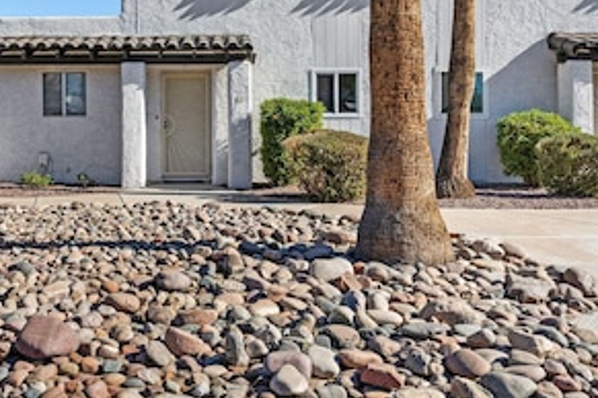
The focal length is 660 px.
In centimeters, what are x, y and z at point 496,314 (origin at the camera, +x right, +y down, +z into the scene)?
(133, 78, 498)

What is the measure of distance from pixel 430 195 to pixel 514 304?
1210 mm

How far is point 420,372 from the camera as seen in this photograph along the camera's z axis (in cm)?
393

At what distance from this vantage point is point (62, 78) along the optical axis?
14.2m

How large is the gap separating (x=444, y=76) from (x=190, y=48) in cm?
587

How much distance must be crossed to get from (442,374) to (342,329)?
2.30 ft

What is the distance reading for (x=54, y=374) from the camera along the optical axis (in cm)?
370

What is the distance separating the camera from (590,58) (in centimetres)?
1521

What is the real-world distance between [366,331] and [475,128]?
12.2 m

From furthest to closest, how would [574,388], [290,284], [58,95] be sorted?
[58,95], [290,284], [574,388]

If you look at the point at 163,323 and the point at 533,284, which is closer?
the point at 163,323

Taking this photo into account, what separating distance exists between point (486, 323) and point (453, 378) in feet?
3.19

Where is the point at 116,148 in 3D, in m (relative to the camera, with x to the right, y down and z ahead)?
(-4.12, -1.13, 14.48)

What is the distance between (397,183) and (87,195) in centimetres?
761

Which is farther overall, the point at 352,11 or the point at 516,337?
the point at 352,11

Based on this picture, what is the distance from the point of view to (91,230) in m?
7.52

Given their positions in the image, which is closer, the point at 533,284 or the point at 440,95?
the point at 533,284

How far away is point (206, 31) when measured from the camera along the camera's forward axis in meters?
15.0

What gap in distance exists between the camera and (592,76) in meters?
16.1

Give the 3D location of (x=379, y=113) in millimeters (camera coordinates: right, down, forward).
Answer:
(675, -757, 5926)

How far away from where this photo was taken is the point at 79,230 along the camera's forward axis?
7.52m

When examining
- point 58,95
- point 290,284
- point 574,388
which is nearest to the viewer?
point 574,388

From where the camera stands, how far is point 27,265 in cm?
563
